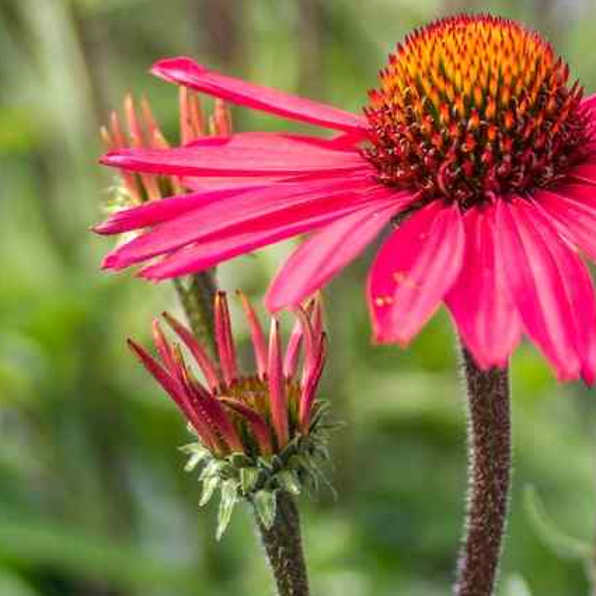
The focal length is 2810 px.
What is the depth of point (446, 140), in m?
0.366
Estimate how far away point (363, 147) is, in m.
0.374
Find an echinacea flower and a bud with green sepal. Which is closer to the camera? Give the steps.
Echinacea flower: pixel (478, 195), depth: about 36.3 cm
Bud with green sepal: pixel (247, 408), depth: about 32.5 cm
Depths: 32.5 < 36.3
Closer to the camera: bud with green sepal
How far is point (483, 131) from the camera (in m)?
0.365
